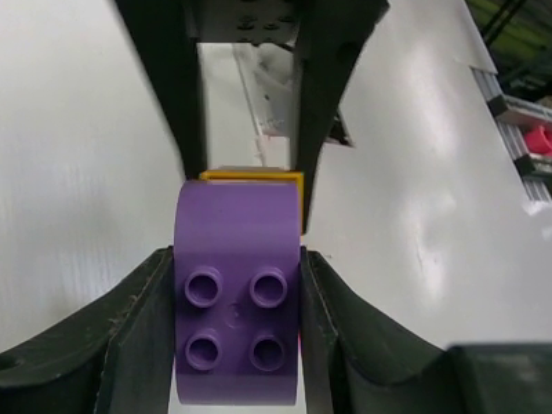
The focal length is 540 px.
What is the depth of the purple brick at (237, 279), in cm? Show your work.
Physical span ≈ 5.8 cm
Edge pixels: (237, 182), (237, 403)
Apparent span = 403 − 182 = 221 px
Distance from the camera = focal length × physical span / apparent span = 540 × 5.8 / 221 = 14.2 cm
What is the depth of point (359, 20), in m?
0.154
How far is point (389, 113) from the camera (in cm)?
65.7
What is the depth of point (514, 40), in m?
3.531
